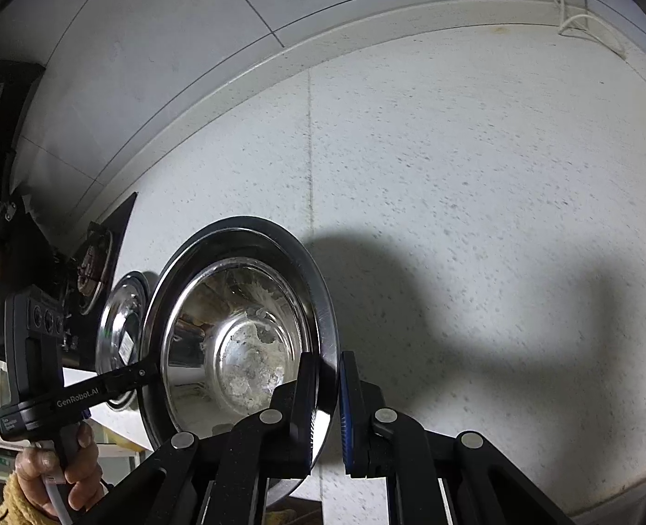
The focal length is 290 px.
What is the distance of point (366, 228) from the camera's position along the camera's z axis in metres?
0.22

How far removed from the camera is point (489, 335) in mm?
149

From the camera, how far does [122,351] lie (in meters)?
0.32

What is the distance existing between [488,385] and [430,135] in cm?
20.7

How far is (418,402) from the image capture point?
0.15 meters

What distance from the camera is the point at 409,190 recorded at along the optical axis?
0.21m

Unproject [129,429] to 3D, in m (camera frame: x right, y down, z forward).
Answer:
(-0.260, 0.216, 0.262)

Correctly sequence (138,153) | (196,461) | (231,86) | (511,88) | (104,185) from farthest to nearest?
(104,185)
(138,153)
(231,86)
(511,88)
(196,461)

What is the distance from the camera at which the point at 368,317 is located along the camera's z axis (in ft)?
0.62

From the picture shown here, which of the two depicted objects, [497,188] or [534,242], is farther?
[497,188]

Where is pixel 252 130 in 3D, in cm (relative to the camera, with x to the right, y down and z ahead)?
(-9.8, -18.8, 36.2)

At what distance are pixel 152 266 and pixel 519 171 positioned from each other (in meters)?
0.45

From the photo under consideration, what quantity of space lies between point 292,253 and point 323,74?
1.123 feet

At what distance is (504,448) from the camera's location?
11.5cm

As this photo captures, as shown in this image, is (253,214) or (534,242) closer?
(534,242)

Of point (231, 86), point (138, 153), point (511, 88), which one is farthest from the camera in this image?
point (138, 153)

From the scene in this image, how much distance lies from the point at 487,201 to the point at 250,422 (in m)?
0.20

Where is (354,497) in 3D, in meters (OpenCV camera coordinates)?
(0.022, 0.154, 0.140)

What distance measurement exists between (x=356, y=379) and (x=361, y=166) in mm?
201

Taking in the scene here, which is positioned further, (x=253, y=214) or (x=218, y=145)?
(x=218, y=145)

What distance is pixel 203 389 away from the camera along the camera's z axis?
175 mm

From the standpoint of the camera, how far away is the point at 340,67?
1.107 feet

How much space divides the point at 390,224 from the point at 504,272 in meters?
0.09
